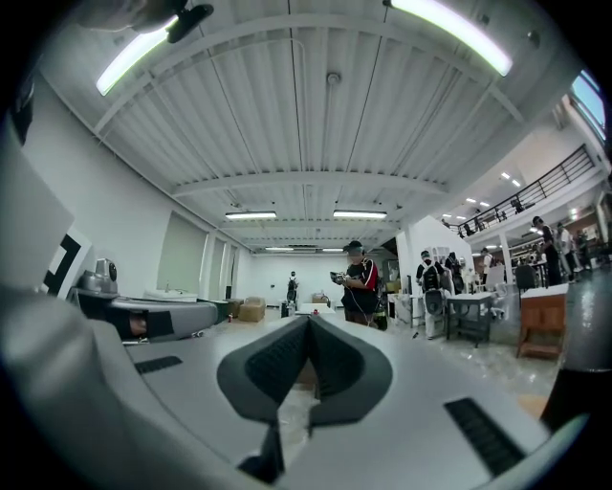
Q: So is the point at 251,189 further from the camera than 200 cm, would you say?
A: yes
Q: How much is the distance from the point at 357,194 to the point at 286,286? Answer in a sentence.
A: I'd say 418 cm.
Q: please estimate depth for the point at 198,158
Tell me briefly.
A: Depth: 169 cm.
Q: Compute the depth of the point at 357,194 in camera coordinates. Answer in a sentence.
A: It's roughly 275 cm from the lens.
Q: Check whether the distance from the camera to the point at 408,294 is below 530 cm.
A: yes
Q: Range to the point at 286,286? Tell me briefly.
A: 542 cm from the camera.
